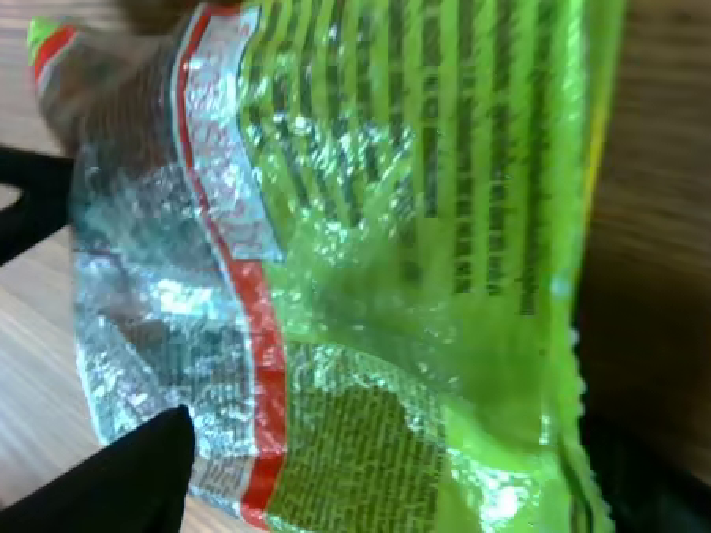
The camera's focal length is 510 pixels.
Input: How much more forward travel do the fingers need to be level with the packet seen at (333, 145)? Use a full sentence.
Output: Only counting the approach direction, the packet seen at (333, 145) is forward of the fingertip plane by 0.007 m.
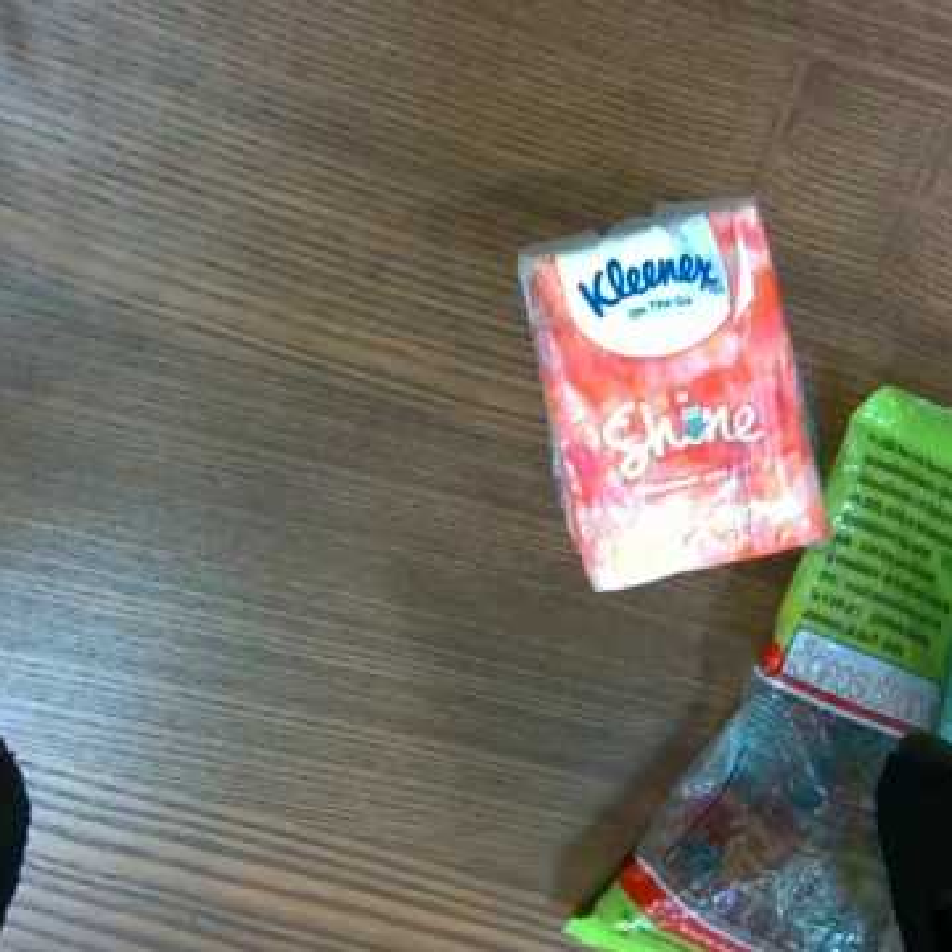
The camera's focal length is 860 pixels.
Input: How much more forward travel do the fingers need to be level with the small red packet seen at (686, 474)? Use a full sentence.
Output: Only counting the approach direction, the small red packet seen at (686, 474) is forward of the fingertip plane by 0.091 m.
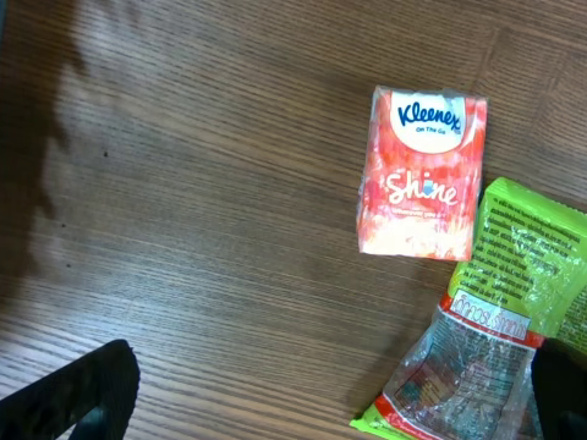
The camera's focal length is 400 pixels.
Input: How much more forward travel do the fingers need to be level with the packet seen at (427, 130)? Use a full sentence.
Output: Only counting the approach direction, the packet seen at (427, 130) is forward of the fingertip plane by 0.099 m.
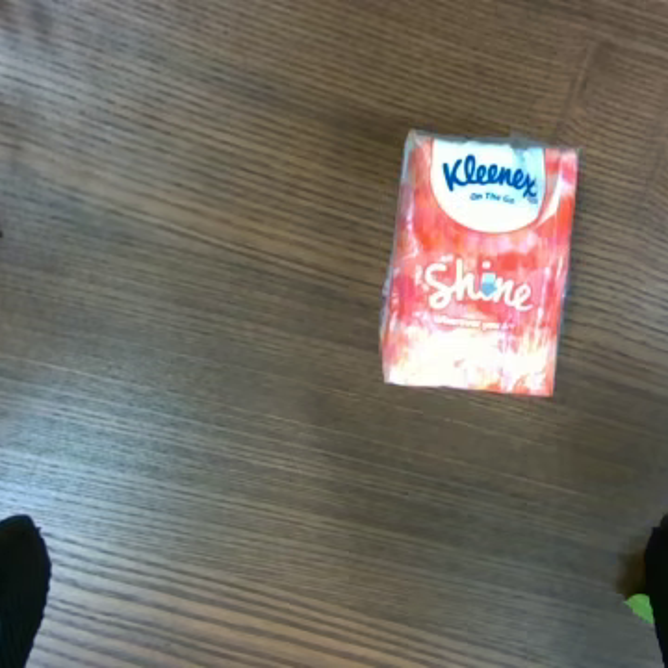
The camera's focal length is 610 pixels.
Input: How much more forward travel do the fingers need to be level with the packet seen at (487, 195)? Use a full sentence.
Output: Only counting the approach direction, the packet seen at (487, 195) is forward of the fingertip plane by 0.100 m.
